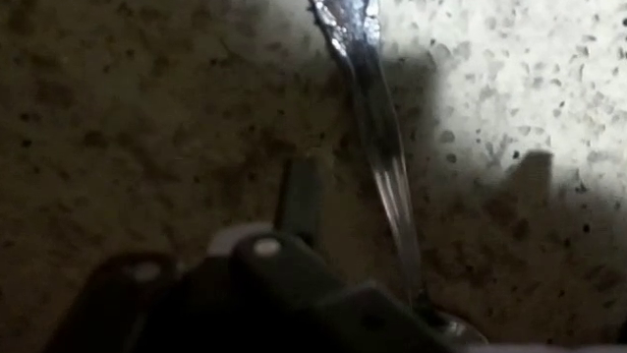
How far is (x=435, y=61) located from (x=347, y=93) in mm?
26

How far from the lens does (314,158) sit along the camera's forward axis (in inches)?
8.03

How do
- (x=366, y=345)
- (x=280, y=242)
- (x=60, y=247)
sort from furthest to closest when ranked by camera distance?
(x=60, y=247), (x=280, y=242), (x=366, y=345)

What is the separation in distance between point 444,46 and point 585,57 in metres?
0.042

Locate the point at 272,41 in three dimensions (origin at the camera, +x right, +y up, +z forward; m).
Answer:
(-0.011, 0.036, 0.191)

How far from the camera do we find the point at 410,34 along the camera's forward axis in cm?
19.4

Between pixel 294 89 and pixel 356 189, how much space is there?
35 millimetres

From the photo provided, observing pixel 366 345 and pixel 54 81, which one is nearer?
pixel 366 345

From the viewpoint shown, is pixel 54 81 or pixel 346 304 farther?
pixel 54 81

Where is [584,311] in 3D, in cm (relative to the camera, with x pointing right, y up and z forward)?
(8.6, -4.3, 23.1)

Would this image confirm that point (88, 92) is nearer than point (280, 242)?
No

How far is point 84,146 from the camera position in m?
0.199

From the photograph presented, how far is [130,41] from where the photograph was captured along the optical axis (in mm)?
189

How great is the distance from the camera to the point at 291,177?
148 mm

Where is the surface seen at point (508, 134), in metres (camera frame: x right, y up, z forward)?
(0.057, 0.012, 0.206)

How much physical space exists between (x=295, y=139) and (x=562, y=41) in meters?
0.080

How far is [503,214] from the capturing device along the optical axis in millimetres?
216

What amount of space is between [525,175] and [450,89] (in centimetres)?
3.6

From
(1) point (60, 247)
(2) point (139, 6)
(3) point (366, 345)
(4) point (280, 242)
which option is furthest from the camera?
(1) point (60, 247)

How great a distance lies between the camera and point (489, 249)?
0.220 meters

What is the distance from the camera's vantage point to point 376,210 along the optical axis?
21.2 centimetres

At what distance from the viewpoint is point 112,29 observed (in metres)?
0.187

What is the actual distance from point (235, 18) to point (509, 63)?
0.253ft
